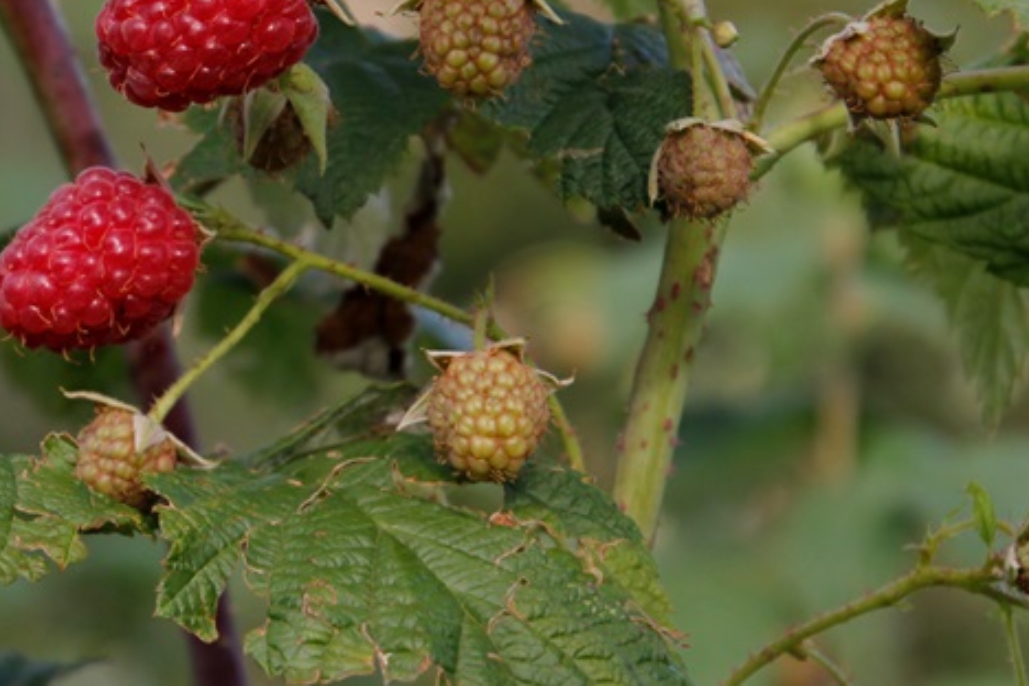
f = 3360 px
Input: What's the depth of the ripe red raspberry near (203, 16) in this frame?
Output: 31.5 cm.
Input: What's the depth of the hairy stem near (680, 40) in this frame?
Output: 33.2 cm.
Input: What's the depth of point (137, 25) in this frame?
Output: 31.9 cm.
